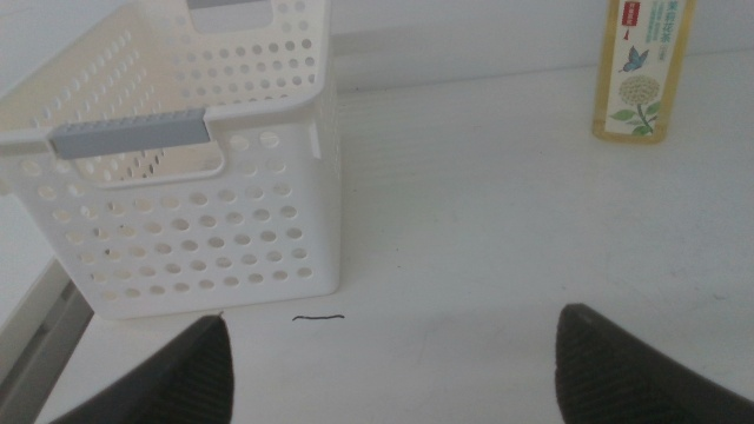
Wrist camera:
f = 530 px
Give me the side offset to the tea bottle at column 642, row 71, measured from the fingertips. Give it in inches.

right by 7.8 inches

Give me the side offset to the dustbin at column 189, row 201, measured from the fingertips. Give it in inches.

left by 4.0 inches

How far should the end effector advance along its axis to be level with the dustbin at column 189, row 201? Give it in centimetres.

15.9 centimetres

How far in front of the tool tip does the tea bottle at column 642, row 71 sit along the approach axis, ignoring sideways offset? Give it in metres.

0.317 metres

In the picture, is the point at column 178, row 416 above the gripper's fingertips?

no

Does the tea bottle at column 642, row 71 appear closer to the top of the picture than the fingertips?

yes

